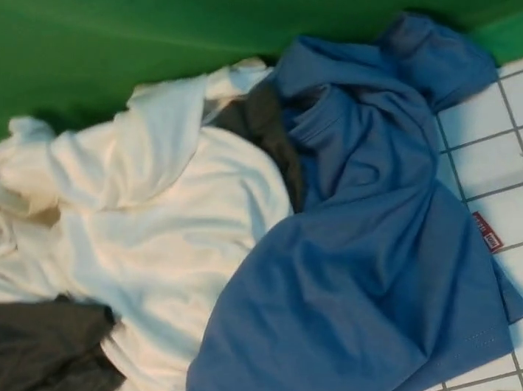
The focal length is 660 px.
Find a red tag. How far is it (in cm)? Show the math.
Location: (490, 236)
Endpoints: (479, 213), (497, 250)
Span in the image = √((497 − 479)² + (250 − 213)²) = 41 px
Actual span ≈ 2.8 cm
Distance = focal length × actual span / span in the image = 660 × 2.8 / 41 = 45.1 cm
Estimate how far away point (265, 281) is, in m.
0.402
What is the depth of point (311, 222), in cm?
41.0
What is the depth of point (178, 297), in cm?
42.0
